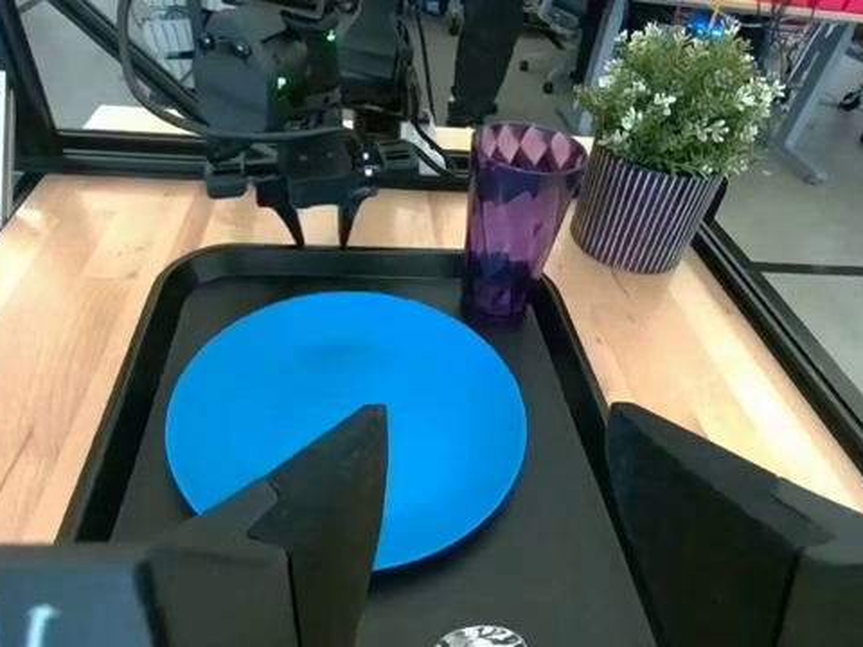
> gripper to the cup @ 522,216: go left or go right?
Right.
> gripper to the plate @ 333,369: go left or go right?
Left.
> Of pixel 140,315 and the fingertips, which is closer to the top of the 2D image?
Pixel 140,315.
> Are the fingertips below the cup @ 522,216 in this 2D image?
Yes.
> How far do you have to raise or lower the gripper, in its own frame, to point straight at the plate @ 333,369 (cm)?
12.4 cm down.
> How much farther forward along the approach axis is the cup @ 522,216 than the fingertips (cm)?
34.6 cm.
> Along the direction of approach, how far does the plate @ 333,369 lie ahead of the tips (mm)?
308 mm.
